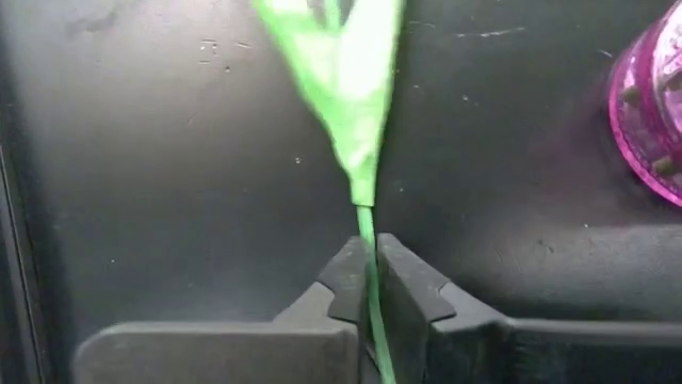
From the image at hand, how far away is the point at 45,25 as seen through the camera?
146 millimetres

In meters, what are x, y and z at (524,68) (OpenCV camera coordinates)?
(0.053, -0.037, 0.100)

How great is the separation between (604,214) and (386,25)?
8.3 centimetres

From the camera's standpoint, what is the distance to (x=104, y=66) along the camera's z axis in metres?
0.136

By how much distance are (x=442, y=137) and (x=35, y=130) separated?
161mm

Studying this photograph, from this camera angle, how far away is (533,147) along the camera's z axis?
0.317 feet

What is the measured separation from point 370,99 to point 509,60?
42mm

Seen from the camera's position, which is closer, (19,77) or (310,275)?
(310,275)

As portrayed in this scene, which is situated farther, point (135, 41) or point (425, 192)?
point (135, 41)

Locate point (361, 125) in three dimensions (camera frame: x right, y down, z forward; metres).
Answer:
(0.006, -0.022, 0.107)

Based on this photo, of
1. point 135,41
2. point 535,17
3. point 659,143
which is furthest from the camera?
point 135,41

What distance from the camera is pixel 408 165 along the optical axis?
0.105m

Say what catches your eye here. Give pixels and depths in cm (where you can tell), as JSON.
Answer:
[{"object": "bench", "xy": [160, 192], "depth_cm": 12.4}, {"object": "loose stem", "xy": [371, 266]}]

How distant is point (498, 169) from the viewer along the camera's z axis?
98 mm

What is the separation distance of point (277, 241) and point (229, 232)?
1.8 centimetres

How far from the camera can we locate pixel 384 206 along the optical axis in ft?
0.345

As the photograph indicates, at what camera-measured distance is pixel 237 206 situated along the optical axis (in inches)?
4.57

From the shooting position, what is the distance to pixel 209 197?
0.119 metres
